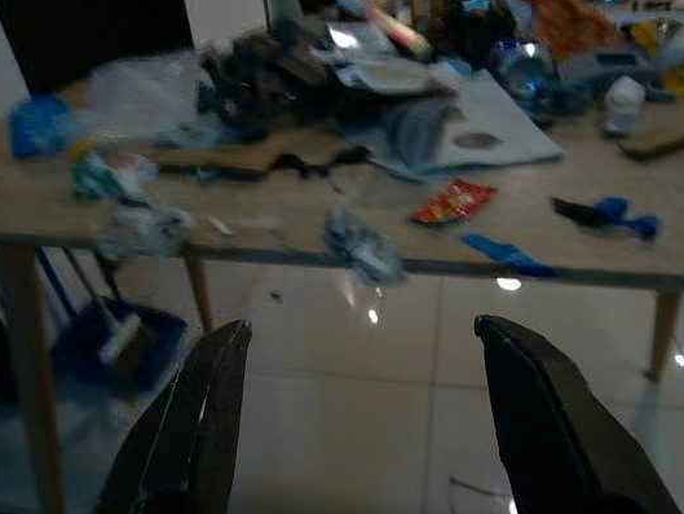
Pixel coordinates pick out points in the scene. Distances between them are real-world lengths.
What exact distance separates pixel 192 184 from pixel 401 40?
35.1 centimetres

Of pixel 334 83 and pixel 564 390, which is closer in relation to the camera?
pixel 564 390

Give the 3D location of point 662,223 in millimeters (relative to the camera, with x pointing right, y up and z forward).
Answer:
(223, 23, 371)

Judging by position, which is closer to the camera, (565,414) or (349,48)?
(565,414)

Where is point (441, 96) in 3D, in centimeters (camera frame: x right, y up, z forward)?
(10.7, 17.3, 57.1)

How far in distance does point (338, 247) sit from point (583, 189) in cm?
20.7

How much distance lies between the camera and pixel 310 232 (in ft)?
1.339

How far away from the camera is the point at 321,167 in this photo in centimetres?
51.0

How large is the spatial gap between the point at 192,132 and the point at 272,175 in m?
0.136

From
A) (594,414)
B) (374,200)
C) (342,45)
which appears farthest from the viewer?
(342,45)

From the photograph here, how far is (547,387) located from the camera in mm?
83

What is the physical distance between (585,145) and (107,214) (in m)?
0.449

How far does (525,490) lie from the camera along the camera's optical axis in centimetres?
8.7

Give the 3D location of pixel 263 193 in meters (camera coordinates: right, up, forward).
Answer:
(-0.072, 0.058, 0.476)

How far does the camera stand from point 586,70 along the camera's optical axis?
23.64 inches

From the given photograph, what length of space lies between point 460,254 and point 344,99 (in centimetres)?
34.1

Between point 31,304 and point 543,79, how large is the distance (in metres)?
0.683

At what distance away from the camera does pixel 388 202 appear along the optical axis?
1.432 ft

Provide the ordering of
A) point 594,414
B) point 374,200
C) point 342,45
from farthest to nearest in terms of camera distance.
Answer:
point 342,45 > point 374,200 > point 594,414

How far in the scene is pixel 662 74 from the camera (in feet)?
1.906

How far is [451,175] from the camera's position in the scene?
1.529 feet

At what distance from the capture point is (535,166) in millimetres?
475

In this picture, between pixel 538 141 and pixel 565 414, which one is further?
pixel 538 141
